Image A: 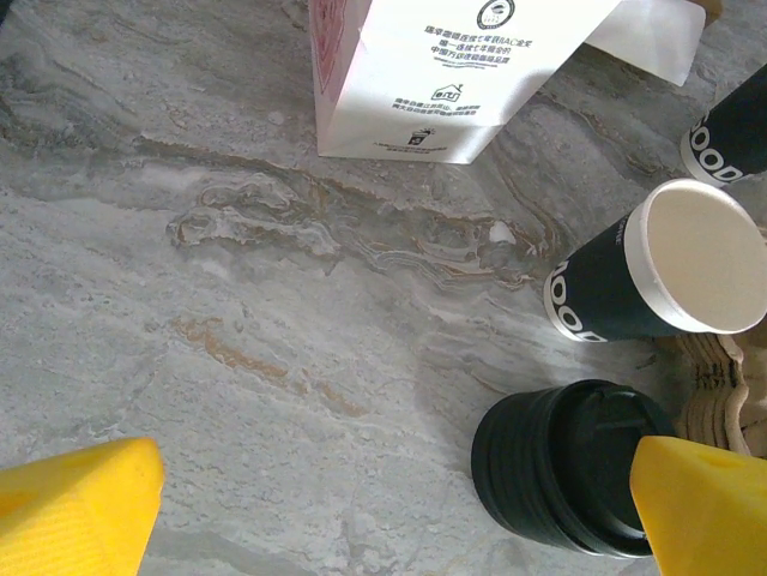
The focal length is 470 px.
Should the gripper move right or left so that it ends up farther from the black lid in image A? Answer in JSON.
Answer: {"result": "left"}
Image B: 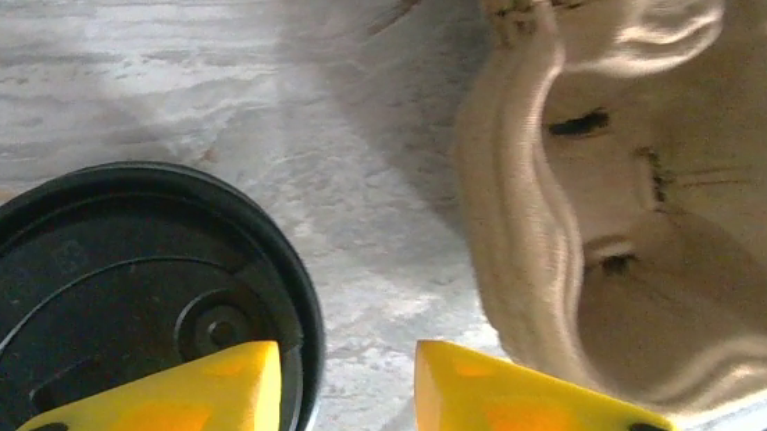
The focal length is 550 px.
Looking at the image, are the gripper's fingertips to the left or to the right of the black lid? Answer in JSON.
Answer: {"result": "right"}
